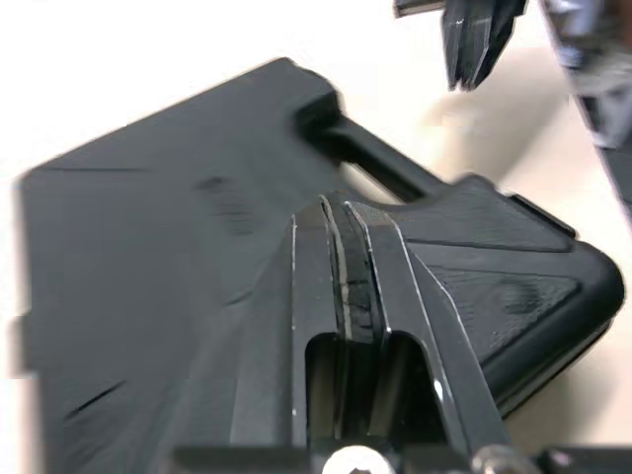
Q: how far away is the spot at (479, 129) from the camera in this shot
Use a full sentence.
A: In this image, the depth of the spot at (479, 129) is roughly 0.272 meters.
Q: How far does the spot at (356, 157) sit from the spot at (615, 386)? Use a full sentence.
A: The actual distance between the spot at (615, 386) and the spot at (356, 157) is close to 0.154 meters.
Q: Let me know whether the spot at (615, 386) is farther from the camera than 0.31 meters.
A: Nope.
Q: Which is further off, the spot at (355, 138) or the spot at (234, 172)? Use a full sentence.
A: Of the pair the spot at (355, 138) and the spot at (234, 172), the one farther out is the spot at (355, 138).
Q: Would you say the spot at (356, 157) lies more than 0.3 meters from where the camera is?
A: Nope.
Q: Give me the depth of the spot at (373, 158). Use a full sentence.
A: From the lens, the spot at (373, 158) is about 0.208 meters away.
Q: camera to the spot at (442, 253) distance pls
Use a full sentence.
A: The image puts the spot at (442, 253) at a depth of 0.130 meters.
